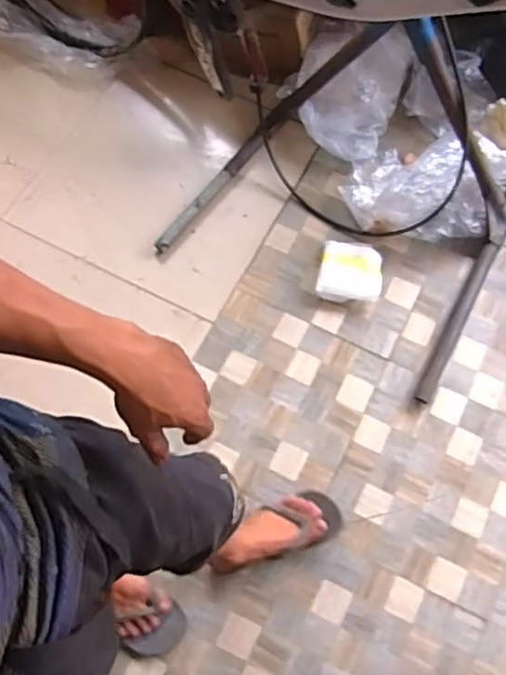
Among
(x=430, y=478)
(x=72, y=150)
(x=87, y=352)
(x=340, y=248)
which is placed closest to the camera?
(x=87, y=352)

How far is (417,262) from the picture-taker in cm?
152.0

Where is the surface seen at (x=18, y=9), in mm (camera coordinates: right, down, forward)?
(-631, -909, 1768)

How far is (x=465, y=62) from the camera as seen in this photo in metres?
1.456

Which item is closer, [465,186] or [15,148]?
[465,186]

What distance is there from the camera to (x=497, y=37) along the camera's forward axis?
1523 millimetres

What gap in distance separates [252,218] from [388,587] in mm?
898

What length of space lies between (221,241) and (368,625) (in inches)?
35.91

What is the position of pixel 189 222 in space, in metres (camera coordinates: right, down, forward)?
(-0.149, -0.293, 1.588)

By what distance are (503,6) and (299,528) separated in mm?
1029

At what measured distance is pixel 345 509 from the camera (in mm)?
1368

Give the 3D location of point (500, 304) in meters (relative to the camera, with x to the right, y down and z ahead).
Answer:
(0.609, -0.083, 1.463)

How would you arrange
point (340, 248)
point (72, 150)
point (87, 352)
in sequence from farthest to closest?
point (72, 150) → point (340, 248) → point (87, 352)

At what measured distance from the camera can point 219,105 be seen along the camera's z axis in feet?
5.759

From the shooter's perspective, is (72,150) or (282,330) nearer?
(282,330)

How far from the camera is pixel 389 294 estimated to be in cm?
149.8

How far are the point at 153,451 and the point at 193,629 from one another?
2.798 ft

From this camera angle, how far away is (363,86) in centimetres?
158.5

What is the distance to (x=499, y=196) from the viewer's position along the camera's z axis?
1.454 metres

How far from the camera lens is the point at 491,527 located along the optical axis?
1.326 m

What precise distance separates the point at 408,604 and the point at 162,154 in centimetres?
122.7

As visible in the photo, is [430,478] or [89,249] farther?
[89,249]

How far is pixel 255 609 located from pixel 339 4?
1.132m
